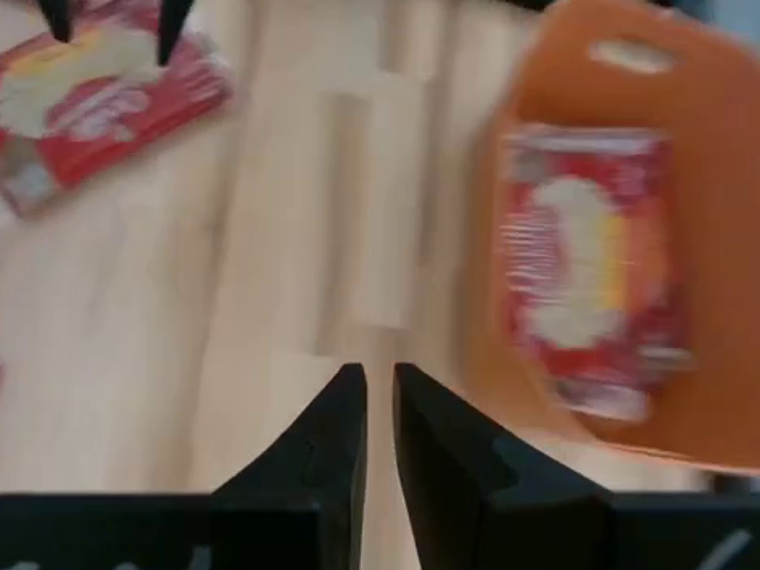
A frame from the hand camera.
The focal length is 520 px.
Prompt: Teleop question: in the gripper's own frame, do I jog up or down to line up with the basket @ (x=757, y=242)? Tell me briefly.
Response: It's down.

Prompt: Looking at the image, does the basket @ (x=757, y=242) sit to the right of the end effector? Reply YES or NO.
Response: YES

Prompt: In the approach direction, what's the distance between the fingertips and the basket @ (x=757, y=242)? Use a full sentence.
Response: Along the gripper's pointing direction, the basket @ (x=757, y=242) lies ahead of the fingertips by 0.23 metres.

